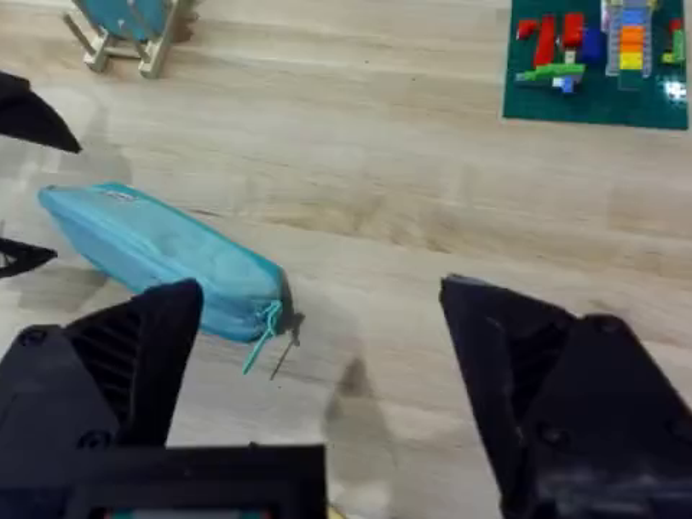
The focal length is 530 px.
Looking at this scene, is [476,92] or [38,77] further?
[38,77]

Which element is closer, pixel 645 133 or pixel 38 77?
pixel 645 133

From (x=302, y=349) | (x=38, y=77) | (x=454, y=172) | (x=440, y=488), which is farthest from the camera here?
(x=38, y=77)

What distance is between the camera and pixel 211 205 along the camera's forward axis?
51.0 cm

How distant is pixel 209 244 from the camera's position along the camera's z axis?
0.43m

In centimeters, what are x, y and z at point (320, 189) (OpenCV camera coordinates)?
(-2.5, -6.7, 50.3)

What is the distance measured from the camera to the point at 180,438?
1.460ft

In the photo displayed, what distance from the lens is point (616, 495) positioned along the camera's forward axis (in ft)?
0.34

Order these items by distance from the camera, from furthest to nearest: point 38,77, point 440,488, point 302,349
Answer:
point 38,77
point 302,349
point 440,488

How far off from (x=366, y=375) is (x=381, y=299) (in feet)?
0.22

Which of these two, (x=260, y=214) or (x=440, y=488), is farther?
(x=260, y=214)

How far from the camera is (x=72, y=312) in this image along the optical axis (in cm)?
49.0

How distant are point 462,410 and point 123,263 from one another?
0.30 meters

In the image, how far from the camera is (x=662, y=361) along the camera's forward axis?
428 millimetres

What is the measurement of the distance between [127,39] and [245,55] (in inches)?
5.62

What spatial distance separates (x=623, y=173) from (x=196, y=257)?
1.236ft

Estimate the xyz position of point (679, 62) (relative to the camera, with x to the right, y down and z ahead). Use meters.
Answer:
(0.308, -0.183, 0.501)

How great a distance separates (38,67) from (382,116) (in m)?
0.41

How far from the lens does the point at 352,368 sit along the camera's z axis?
0.45m

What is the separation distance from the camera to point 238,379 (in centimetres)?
45.5

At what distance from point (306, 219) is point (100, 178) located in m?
0.23

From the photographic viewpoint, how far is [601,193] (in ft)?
1.55

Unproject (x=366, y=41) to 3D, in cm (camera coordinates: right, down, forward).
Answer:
(2.1, -23.0, 55.1)
